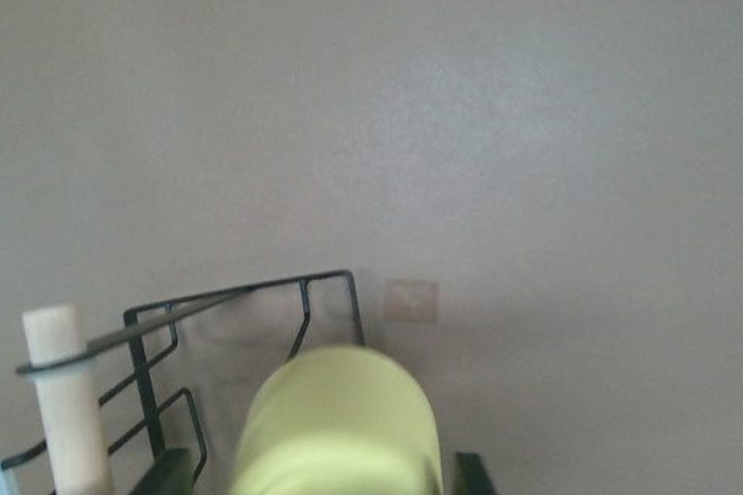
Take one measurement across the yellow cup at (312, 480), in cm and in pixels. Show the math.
Real size: about 4.9 cm
Opposite edges: (232, 480), (440, 480)
Size in pixels = 440 - 232 = 208 px
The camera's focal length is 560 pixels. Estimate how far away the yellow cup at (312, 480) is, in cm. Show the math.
Distance from the camera = focal length * real size / size in pixels = 560 * 4.9 / 208 = 13.2 cm
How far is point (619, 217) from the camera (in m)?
0.298
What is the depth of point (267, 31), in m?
0.306
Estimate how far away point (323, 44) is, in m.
0.304
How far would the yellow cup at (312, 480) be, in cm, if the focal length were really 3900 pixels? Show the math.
Distance from the camera = focal length * real size / size in pixels = 3900 * 4.9 / 208 = 91.9 cm
